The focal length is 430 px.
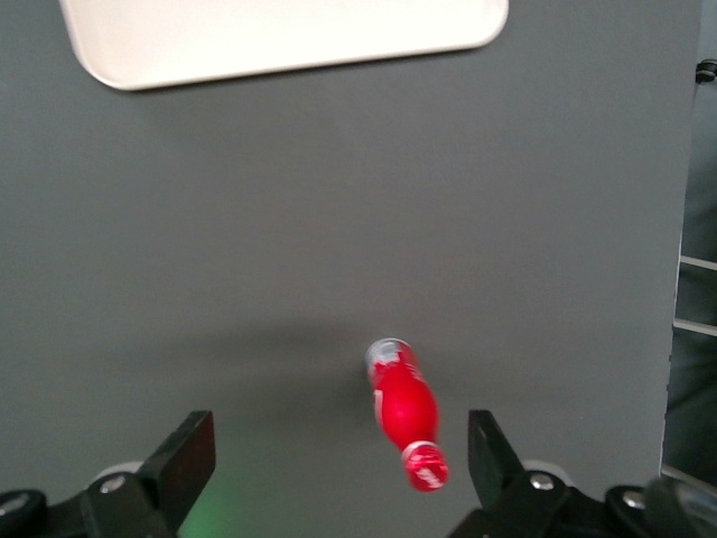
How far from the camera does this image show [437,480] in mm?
311

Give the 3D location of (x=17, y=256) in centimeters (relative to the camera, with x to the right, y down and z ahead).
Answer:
(-32.7, -1.3, 40.4)

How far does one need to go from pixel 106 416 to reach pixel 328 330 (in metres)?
0.253

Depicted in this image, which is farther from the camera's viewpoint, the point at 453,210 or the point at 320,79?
the point at 453,210

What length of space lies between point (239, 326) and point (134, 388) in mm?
129

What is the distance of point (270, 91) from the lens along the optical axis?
1.290 feet

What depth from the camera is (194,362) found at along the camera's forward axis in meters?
0.454

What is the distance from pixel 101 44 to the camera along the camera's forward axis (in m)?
0.366

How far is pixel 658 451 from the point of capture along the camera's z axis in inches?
21.77

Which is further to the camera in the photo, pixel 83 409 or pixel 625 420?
pixel 625 420

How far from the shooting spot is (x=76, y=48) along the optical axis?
366 mm

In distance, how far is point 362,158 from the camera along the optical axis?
419 millimetres

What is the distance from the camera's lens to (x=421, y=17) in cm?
38.9

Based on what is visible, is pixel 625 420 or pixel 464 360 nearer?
pixel 464 360

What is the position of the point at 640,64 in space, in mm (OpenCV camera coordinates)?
(275, -204, 424)

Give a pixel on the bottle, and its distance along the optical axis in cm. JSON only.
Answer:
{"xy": [404, 411], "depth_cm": 35.8}

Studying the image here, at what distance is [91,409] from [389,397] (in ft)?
1.051

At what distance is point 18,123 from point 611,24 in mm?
553
